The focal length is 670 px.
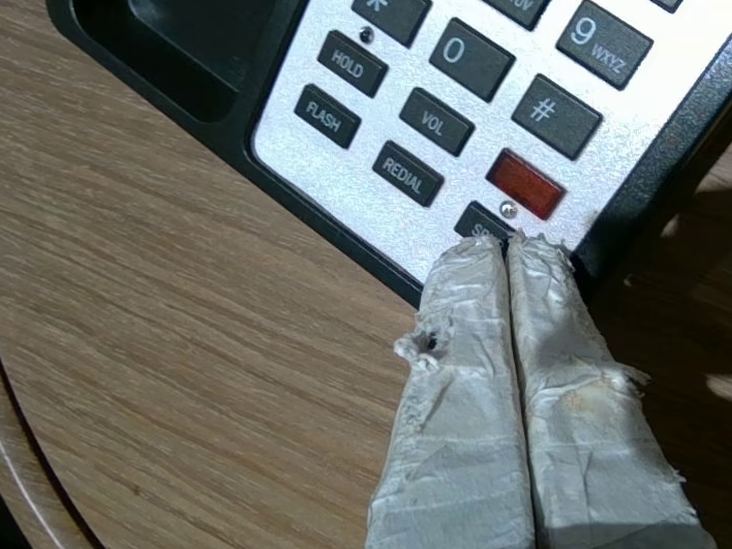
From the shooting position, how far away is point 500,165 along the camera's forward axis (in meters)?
0.12

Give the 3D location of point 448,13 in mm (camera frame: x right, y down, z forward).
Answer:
(15, -48, 124)

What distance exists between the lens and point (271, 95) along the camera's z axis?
0.15 m

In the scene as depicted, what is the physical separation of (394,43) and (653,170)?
55mm

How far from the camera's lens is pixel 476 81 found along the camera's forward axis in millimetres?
124

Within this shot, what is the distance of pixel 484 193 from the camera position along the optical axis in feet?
0.42

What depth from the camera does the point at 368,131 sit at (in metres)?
0.14

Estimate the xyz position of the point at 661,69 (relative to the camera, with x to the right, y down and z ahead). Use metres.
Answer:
(0.050, -0.035, 0.108)

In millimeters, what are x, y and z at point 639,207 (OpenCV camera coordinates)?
(49, -12, 114)

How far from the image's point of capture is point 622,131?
11.3 cm

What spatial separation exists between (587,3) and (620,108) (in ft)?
0.06

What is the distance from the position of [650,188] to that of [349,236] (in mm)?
61

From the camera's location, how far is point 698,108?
106 mm

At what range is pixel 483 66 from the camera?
123 millimetres

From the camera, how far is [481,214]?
12.9 centimetres

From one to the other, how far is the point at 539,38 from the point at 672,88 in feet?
0.08
